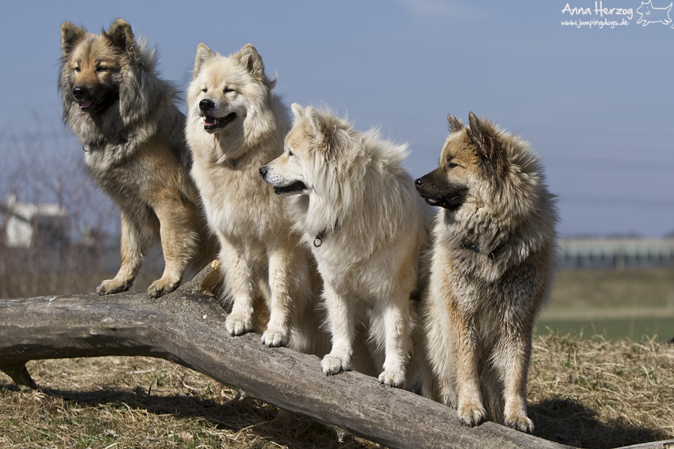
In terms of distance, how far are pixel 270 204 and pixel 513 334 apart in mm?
1747

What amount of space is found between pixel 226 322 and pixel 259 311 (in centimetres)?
40

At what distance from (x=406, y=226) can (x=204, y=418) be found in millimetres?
2134

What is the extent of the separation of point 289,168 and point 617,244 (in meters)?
59.2

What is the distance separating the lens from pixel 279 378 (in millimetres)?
3322

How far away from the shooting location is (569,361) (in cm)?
519

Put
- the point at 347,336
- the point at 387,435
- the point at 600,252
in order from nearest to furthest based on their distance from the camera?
1. the point at 387,435
2. the point at 347,336
3. the point at 600,252

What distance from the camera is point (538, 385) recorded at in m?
4.94

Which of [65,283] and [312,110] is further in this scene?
[65,283]

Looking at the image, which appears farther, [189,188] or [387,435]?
[189,188]

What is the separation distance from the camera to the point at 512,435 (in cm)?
277

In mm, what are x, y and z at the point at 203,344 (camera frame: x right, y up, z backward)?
(-855, -770, -3527)

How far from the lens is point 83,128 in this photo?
4.34 metres

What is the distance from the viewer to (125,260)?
4398mm

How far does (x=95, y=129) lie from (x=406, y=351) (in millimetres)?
2912

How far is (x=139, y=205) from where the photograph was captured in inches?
171

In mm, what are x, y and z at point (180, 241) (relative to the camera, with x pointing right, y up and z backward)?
(-1207, -130, -4230)

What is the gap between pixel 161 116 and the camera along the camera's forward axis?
4.31 metres

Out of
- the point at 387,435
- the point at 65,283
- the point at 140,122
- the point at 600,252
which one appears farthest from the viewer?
the point at 600,252

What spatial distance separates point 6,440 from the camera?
11.8ft

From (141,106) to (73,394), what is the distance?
7.90 feet

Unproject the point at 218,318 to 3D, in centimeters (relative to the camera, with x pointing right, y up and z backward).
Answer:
(-81, -63, -372)

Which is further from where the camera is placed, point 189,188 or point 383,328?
point 189,188
